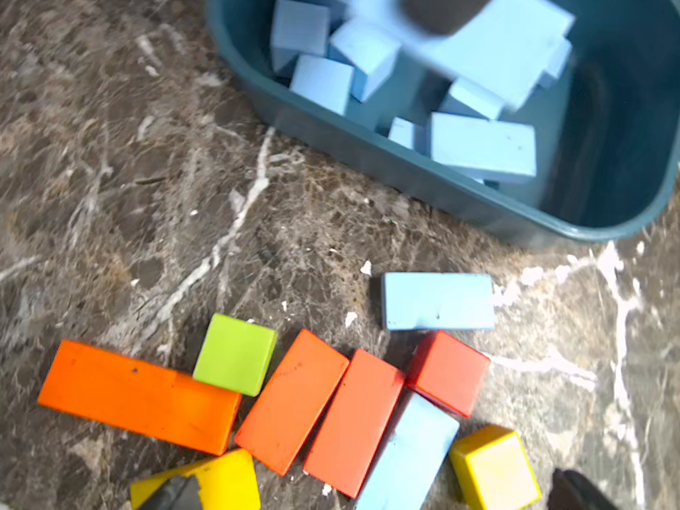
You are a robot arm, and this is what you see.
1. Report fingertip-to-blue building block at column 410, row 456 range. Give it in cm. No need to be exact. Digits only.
13
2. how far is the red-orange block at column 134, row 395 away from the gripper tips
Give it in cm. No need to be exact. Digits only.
16
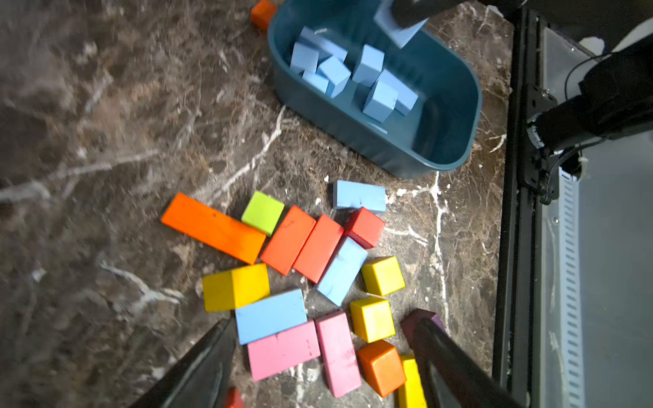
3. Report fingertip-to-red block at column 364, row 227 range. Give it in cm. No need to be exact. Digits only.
15
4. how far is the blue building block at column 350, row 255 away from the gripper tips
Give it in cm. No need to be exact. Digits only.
15
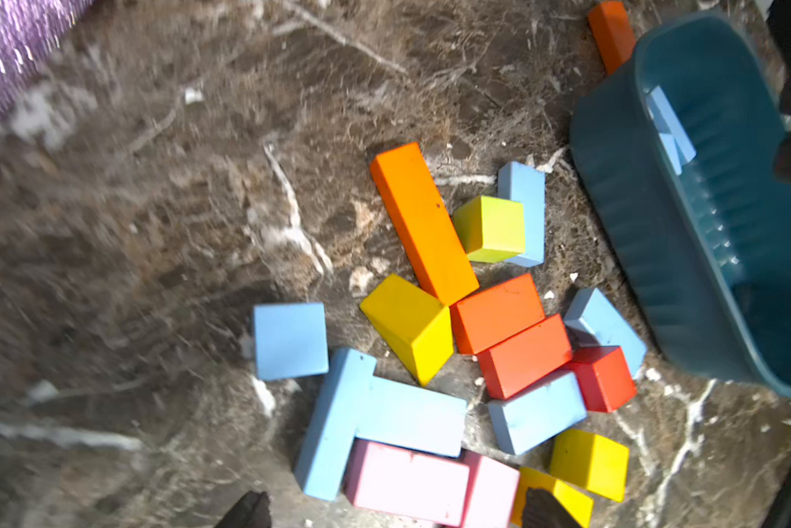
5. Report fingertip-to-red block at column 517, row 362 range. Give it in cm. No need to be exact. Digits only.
15
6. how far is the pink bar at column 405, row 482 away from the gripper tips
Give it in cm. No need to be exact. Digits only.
10
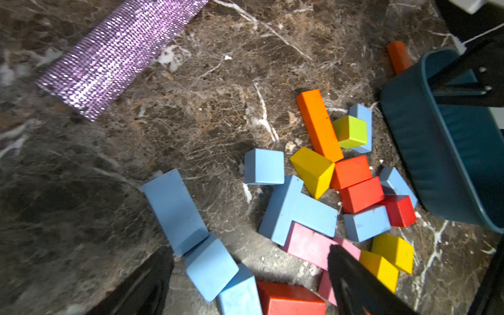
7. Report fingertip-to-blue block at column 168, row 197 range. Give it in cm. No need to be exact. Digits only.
8
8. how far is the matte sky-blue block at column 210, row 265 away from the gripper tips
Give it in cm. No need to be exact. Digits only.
5
